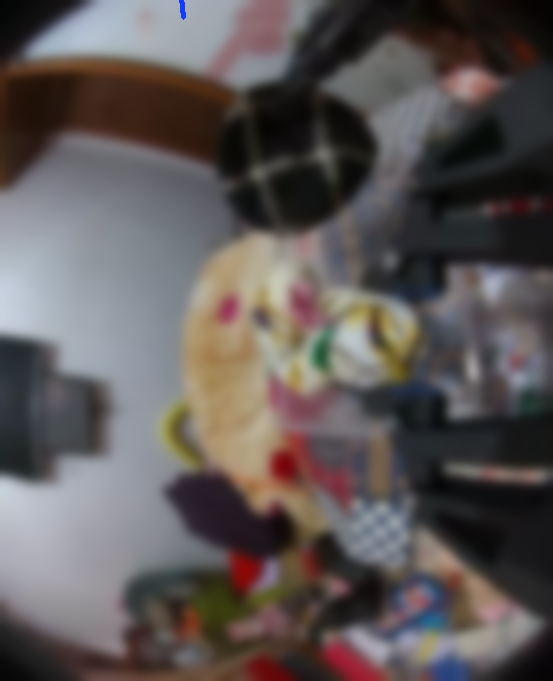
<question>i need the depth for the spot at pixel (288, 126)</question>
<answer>Roughly 12.4 cm.</answer>
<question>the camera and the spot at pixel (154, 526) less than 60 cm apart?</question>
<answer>No</answer>
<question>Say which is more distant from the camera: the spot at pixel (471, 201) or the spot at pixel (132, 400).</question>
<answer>The spot at pixel (132, 400) is the farther one.</answer>
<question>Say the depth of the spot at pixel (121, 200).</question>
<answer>Approximately 144.4 cm.</answer>
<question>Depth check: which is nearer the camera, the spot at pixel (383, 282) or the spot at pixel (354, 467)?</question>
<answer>The spot at pixel (383, 282) is nearer.</answer>
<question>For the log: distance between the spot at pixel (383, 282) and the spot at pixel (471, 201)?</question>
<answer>That's roughly 4.3 cm.</answer>
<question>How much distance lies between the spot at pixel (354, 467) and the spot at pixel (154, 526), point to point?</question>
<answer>They're about 144.8 cm apart.</answer>
